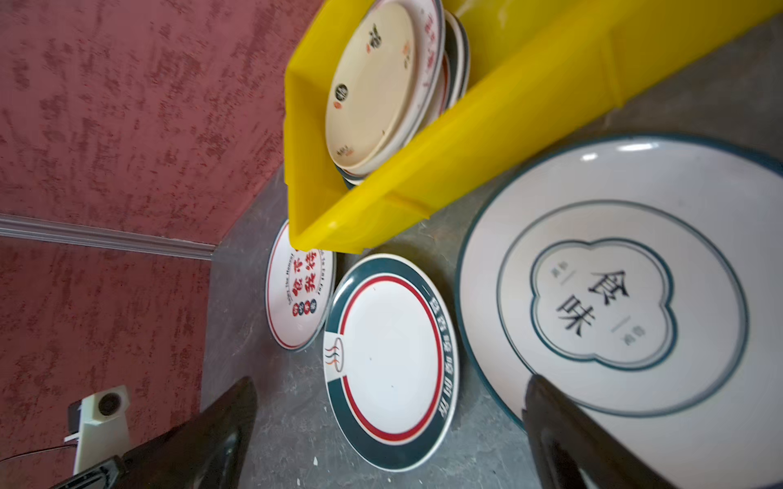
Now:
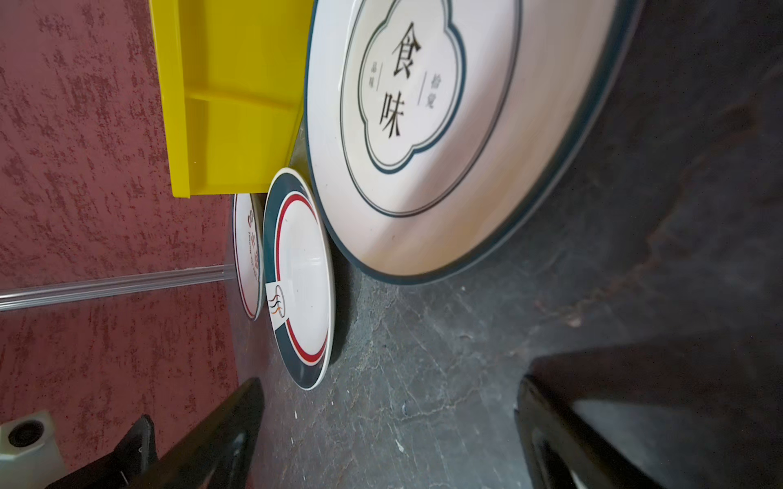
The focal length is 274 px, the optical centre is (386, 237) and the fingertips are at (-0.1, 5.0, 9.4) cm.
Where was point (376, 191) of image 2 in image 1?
[533, 355]
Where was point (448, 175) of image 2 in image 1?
[630, 402]
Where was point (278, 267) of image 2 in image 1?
[344, 322]
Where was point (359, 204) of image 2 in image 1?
[505, 349]
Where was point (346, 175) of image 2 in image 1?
[495, 317]
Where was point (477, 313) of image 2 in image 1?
out of view
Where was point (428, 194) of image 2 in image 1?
[601, 400]
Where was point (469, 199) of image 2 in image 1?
[656, 440]
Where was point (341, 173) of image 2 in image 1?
[489, 312]
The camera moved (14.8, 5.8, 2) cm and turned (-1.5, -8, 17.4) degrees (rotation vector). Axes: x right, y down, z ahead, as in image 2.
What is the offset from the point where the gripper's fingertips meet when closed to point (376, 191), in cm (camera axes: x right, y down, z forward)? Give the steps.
Match in image 1: (533, 355)
Lens distortion: small
Corrected for the turn = (533, 355) rotated by (1.5, 8, -17.4) degrees = (616, 298)
Shift in x = 616 - 376 = 240 px
Pixels from centre = 616 - 386 = 230 px
Depth = (focal length * move right - pixels from centre * move ahead) / shift = (274 * 14.8 - 230 * 2) / 240 = (4055.2 - 460) / 240 = 3595.2 / 240 = 15.0 cm
Right of the camera = (x - centre x) * depth / focal length = (376 - 386) * 15.0 / 274 = -0.5 cm
Down from the camera = (y - centre y) * depth / focal length = (191 - 237) * 15.0 / 274 = -2.5 cm
Offset = (right, down, depth) - fingertips = (-0.5, -2.5, 15.0) - (-0.1, 5.0, 9.4) = (-0.4, -7.5, 5.6) cm
Between the fingers? no
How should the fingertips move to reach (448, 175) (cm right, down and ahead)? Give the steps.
Match in image 1: (630, 402)
Lens distortion: small
Corrected for the turn = (630, 402) rotated by (1.5, 8, -17.4) degrees = (751, 320)
Shift in x = 751 - 448 = 303 px
Pixels from centre = 751 - 386 = 365 px
Depth = (focal length * move right - pixels from centre * move ahead) / shift = (274 * 14.8 - 365 * 2) / 303 = (4055.2 - 730) / 303 = 3325.2 / 303 = 11.0 cm
Right of the camera = (x - centre x) * depth / focal length = (448 - 386) * 11.0 / 274 = 2.5 cm
Down from the camera = (y - centre y) * depth / focal length = (175 - 237) * 11.0 / 274 = -2.5 cm
Offset = (right, down, depth) - fingertips = (2.5, -2.5, 11.0) - (-0.1, 5.0, 9.4) = (2.6, -7.5, 1.6) cm
Between the fingers? no
